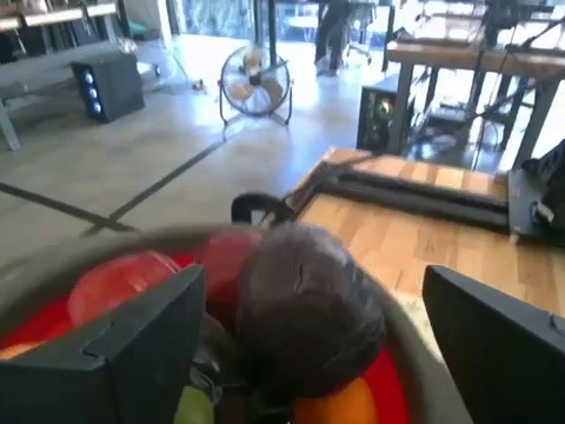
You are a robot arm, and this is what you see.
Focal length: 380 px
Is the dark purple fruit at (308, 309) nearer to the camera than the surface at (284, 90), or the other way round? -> The dark purple fruit at (308, 309).
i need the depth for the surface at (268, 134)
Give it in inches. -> 109.8in.
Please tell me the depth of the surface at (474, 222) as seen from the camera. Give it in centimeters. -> 56.4cm.
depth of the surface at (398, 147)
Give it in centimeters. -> 197.5cm.
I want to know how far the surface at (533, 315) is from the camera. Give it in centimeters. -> 7.3cm.
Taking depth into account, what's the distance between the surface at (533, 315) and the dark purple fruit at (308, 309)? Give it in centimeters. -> 6.7cm.
